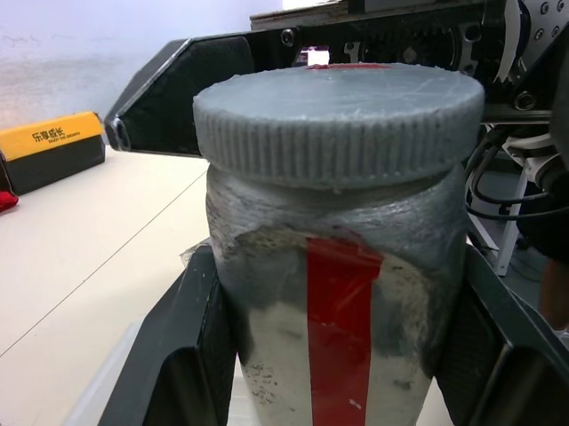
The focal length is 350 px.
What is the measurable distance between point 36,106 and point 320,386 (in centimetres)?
83.5

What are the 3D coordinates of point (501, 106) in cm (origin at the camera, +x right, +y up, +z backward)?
(6.4, 3.1, -10.2)

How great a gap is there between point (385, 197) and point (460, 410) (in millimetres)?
46

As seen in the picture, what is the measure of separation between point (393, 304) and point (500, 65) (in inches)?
3.27

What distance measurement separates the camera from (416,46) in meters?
0.096

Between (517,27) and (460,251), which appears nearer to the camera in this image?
(460,251)

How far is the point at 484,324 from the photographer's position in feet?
0.198

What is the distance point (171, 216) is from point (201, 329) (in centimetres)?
43.2

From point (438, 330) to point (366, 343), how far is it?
1.6cm

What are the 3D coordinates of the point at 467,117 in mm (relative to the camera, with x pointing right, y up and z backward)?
(29, 15, -55)

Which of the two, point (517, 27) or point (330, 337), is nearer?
point (330, 337)

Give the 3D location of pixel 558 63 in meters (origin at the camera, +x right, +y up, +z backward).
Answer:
(0.076, 0.042, -0.096)

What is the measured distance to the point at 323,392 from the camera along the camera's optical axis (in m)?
0.071

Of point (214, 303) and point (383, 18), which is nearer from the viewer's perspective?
point (214, 303)

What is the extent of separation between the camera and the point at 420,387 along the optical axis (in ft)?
0.243

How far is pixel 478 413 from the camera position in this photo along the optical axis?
2.45 inches

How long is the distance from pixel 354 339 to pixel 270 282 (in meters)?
0.018

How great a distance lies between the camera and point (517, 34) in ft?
0.320

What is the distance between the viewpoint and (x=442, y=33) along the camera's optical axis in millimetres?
94

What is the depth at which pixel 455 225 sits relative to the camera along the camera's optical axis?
6.1 centimetres

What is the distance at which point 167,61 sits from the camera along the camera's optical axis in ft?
0.249
